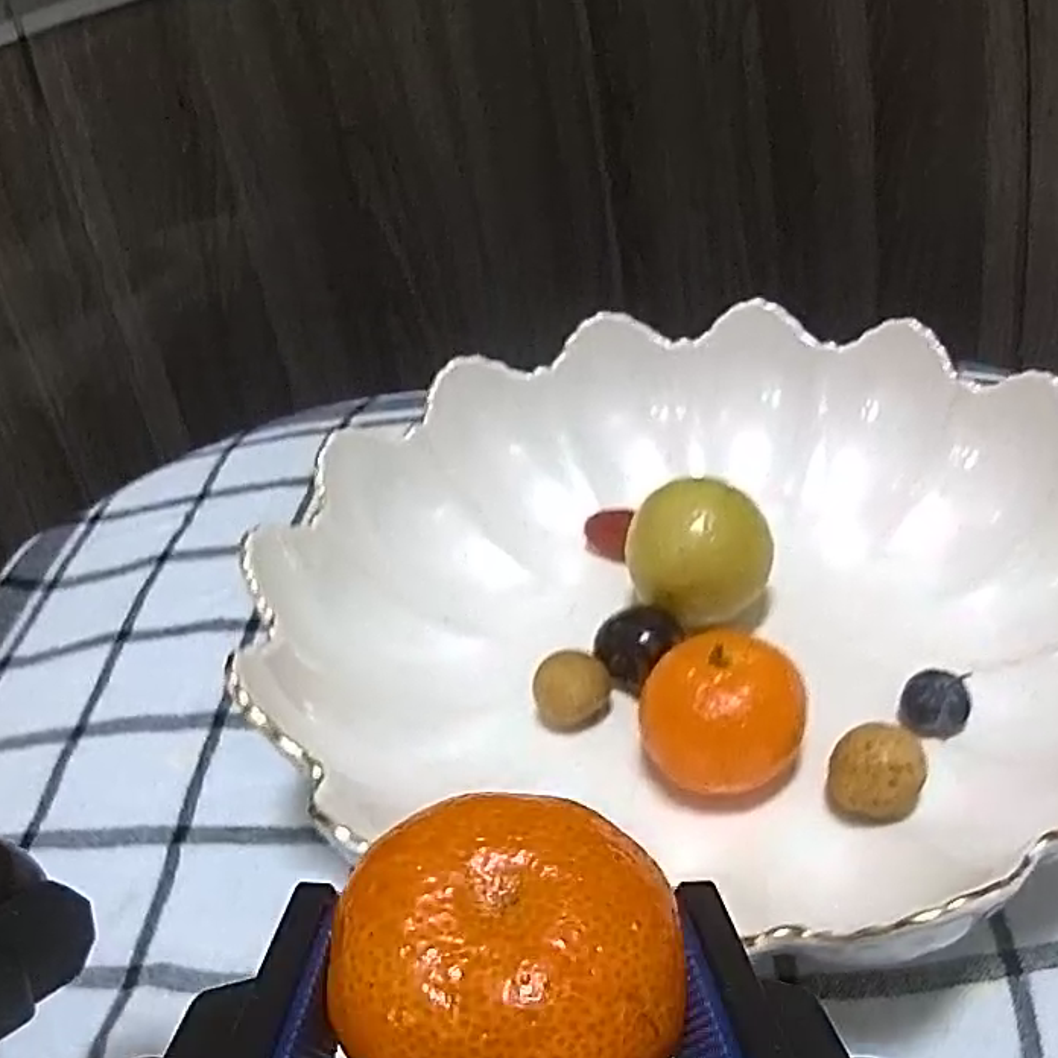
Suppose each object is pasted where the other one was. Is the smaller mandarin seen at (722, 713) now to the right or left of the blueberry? Right.
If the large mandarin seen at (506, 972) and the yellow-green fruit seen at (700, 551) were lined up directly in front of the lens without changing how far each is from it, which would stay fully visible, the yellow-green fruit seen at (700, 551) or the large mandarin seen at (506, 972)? The large mandarin.
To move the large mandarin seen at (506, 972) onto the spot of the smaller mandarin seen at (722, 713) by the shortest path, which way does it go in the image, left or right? Right.
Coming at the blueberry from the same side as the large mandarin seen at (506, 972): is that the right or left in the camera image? Left.
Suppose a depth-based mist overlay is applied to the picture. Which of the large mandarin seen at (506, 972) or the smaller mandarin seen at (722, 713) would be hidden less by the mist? The large mandarin.
